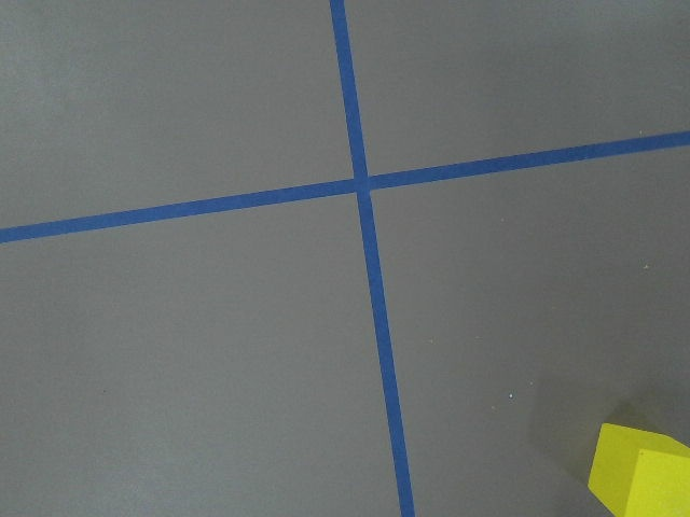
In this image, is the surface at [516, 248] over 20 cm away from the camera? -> yep
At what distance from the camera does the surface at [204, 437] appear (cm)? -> The surface at [204, 437] sits about 36.7 cm away.
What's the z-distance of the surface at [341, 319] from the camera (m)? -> I'd say 0.362 m.
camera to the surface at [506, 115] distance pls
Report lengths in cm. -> Roughly 35.5 cm from the viewpoint.
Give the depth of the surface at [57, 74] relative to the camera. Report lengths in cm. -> I'd say 36.1 cm.
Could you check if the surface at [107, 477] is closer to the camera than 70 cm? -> yep
